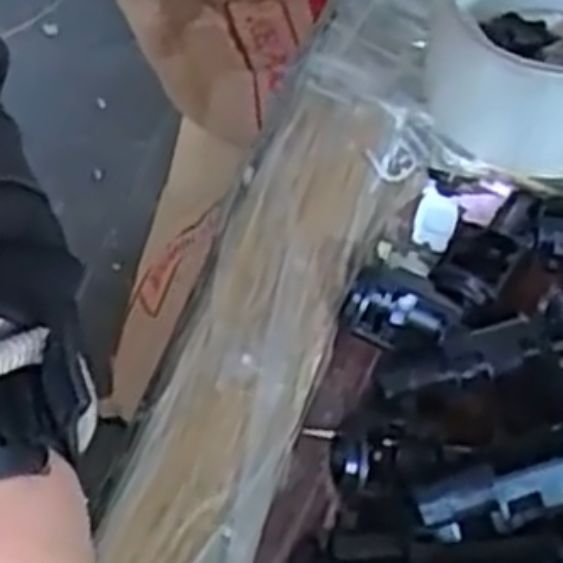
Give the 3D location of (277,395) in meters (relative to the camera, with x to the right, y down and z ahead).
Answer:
(-0.002, 0.035, 0.335)

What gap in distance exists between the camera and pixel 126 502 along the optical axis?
31.4 cm

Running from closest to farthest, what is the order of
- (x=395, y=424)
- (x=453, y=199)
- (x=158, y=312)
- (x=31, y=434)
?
(x=31, y=434)
(x=395, y=424)
(x=453, y=199)
(x=158, y=312)

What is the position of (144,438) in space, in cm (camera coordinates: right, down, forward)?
(-4.1, 4.6, 32.3)

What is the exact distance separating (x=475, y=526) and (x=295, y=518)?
5.4cm

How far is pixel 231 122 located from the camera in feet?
3.249

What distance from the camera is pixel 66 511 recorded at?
24.6cm

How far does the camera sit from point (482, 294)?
0.353 m

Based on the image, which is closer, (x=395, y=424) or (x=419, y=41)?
(x=395, y=424)

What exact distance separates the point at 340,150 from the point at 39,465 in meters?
0.184

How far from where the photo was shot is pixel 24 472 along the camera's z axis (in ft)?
0.805

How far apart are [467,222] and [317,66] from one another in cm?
7.9

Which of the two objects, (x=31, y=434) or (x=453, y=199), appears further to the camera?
(x=453, y=199)

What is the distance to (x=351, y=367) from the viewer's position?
1.183 feet

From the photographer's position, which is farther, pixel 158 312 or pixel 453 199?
pixel 158 312

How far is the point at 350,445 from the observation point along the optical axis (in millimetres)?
325

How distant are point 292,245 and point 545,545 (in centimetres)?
12.4

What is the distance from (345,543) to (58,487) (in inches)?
3.96

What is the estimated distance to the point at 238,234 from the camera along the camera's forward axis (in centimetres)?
36.7

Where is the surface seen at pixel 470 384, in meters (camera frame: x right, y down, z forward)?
(0.059, 0.032, 0.345)

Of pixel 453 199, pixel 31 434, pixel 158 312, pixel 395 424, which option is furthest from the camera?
pixel 158 312

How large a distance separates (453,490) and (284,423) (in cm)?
5.8

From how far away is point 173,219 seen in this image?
1.191 m
